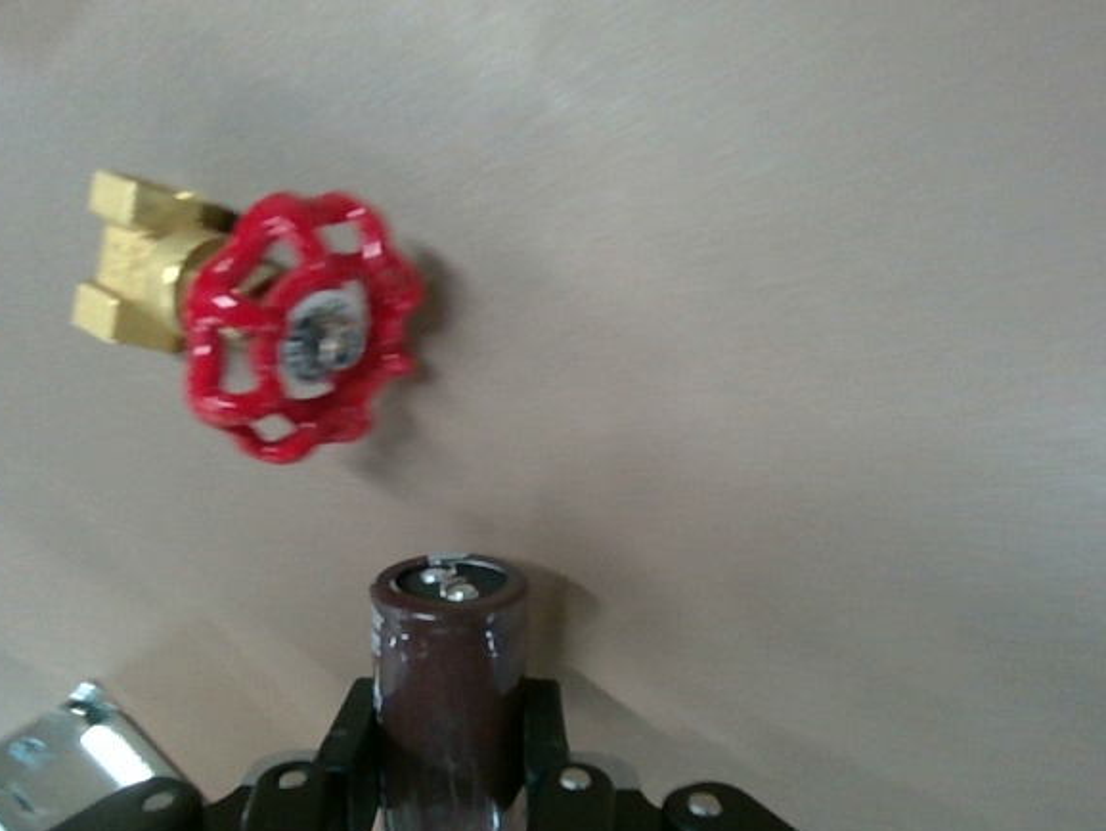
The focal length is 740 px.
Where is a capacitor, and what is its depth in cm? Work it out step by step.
Location: (446, 718)
Opposite edges: (381, 728), (523, 728)
Size in pixels = 523 − 381 = 142 px
Actual size ≈ 2.7 cm
Depth = focal length × actual size / size in pixels = 740 × 2.7 / 142 = 14.1 cm
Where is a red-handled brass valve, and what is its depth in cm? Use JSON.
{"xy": [276, 318], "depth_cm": 12.3}
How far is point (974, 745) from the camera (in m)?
0.147
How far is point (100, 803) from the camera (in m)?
0.110
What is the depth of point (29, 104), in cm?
18.0
